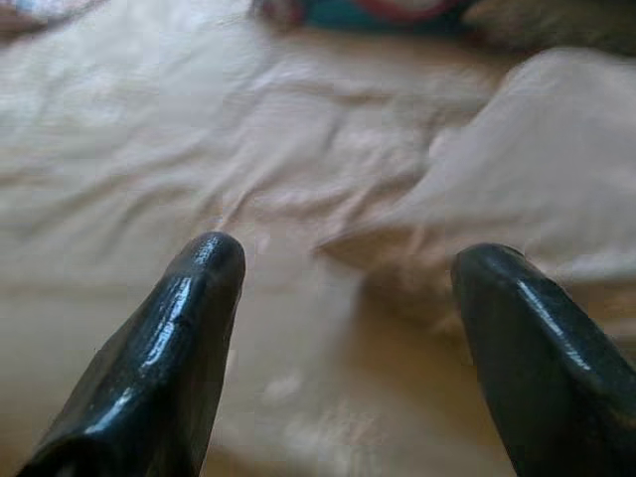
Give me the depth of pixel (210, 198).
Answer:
0.455 metres
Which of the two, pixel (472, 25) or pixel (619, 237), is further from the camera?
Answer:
pixel (472, 25)
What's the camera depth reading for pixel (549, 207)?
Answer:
0.345 metres
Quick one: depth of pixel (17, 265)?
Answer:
0.367 metres
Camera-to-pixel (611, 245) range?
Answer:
0.321 metres
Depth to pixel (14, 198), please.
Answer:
0.419 metres
